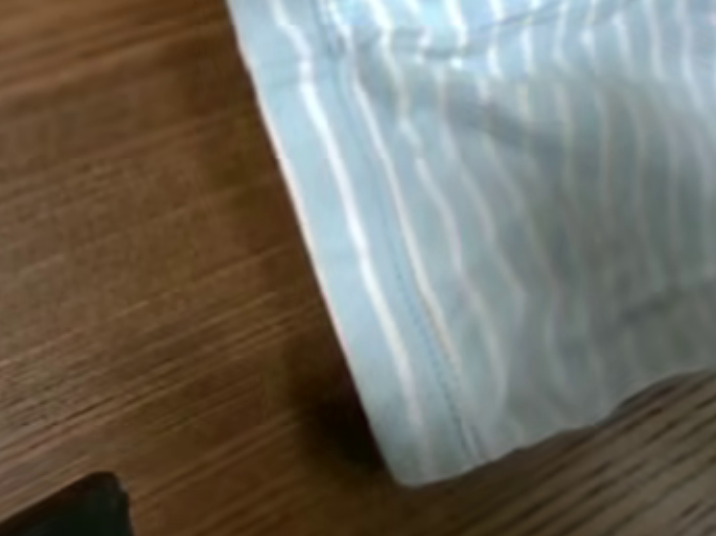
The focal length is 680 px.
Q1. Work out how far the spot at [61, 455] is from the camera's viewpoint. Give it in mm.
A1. 143 mm

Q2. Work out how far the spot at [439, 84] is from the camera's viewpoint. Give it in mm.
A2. 158 mm

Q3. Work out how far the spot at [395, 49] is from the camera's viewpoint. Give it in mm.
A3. 154 mm

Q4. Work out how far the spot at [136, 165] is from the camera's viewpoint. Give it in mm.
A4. 146 mm

